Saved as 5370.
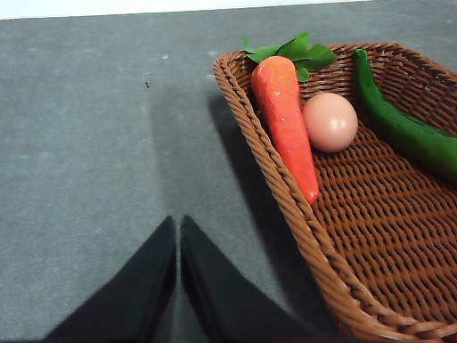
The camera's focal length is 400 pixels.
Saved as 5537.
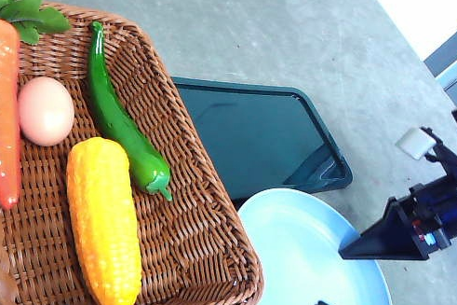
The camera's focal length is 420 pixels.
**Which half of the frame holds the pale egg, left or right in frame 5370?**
right

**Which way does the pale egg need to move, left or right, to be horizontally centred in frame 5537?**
right

